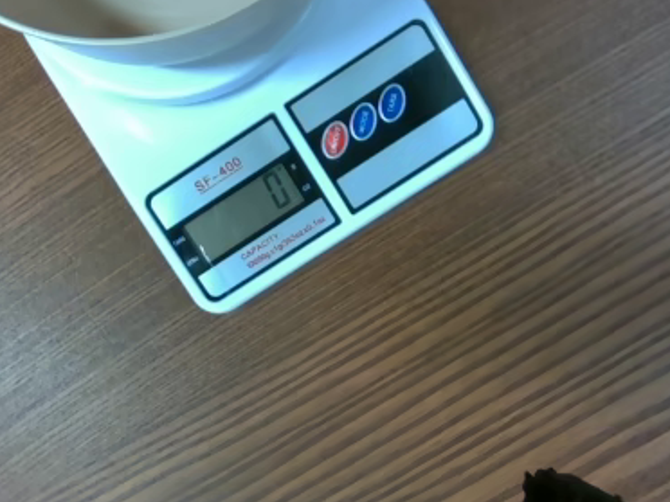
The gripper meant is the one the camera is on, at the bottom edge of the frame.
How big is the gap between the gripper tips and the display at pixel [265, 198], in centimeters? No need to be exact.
18 cm
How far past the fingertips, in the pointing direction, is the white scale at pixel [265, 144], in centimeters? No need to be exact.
18 cm
